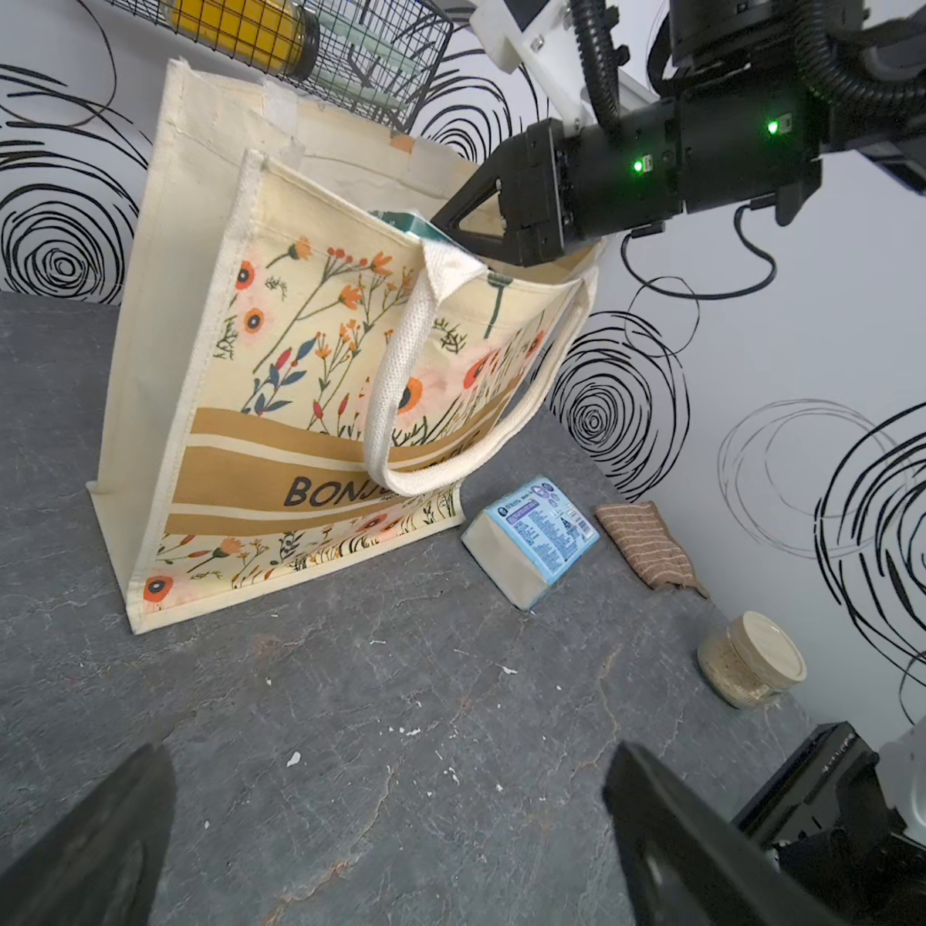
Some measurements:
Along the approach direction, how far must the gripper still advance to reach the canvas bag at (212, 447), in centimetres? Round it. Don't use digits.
Twenty-one centimetres
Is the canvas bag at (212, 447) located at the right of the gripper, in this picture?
No
